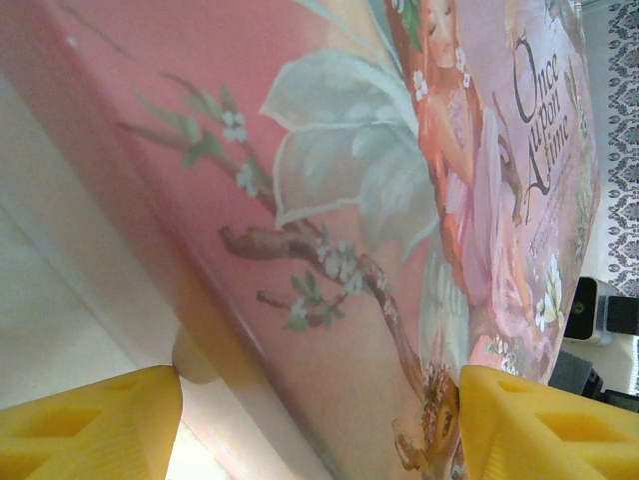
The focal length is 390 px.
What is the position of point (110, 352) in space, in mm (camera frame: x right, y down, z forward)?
(-60, 32, 116)

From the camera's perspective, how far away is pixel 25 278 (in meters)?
0.101

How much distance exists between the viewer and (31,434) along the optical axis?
6.6cm

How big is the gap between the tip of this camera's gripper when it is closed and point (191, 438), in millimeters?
68

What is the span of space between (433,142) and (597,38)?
2.559ft

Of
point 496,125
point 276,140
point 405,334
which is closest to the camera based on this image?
point 276,140

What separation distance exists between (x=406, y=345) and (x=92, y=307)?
0.280 ft

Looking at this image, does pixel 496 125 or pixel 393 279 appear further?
pixel 496 125

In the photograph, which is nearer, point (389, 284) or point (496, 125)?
point (389, 284)

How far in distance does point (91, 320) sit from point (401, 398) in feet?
0.294

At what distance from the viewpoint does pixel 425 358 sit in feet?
0.265

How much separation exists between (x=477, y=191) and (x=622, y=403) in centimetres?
19.2

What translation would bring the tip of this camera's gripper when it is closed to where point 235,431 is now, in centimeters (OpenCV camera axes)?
(-1.8, 0.7, -0.8)

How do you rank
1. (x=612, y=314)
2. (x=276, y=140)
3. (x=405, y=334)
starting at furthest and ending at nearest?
(x=612, y=314) → (x=405, y=334) → (x=276, y=140)

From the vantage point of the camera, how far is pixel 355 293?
6.5 centimetres

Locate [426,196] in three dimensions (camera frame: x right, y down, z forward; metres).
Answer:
(0.023, -0.010, 0.081)

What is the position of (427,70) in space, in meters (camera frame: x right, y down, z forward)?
(0.024, -0.036, 0.081)

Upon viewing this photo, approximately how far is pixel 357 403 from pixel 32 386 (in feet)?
0.294

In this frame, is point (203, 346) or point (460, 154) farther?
point (460, 154)

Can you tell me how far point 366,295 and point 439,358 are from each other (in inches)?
1.20

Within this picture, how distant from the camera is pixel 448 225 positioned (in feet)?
0.290

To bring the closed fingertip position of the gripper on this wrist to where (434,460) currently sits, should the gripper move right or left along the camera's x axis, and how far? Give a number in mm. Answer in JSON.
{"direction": "right", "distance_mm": 25}

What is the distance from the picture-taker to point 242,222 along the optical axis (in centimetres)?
5.0

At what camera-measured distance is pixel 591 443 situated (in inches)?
2.37

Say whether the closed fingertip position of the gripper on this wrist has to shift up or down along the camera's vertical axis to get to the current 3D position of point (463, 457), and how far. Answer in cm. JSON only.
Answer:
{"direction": "down", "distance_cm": 1.7}

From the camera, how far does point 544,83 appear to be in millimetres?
147

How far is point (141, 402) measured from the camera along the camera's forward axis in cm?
7.5
